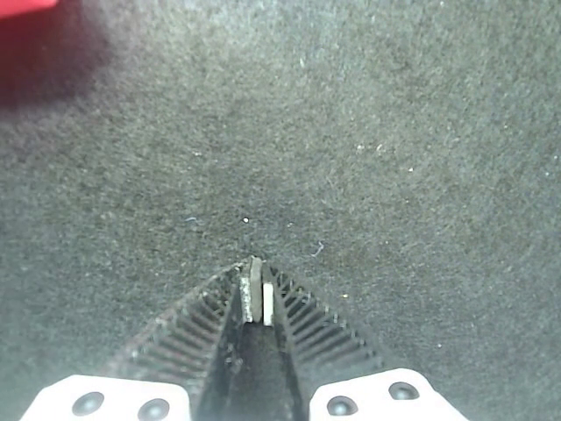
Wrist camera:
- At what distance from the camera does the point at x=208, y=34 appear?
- The point at x=208, y=34 appears at a camera distance of 3.9 inches.
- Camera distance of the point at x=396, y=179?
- The distance from the camera to the point at x=396, y=179 comes out to 4.3 inches.
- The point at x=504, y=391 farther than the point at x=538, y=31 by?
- With the point at x=538, y=31 set to zero depth, the point at x=504, y=391 sits at 0.8 inches.
